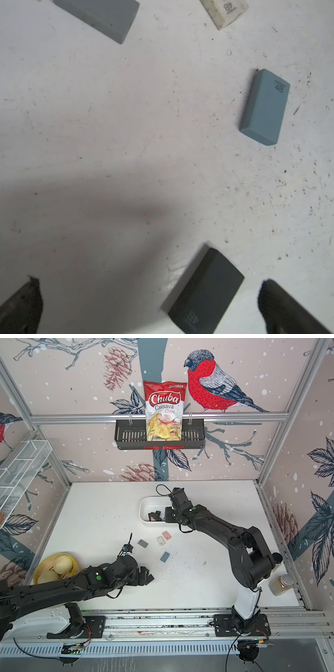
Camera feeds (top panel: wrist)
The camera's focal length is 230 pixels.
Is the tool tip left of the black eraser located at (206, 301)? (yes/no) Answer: Yes
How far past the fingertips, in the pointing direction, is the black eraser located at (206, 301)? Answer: 20 millimeters
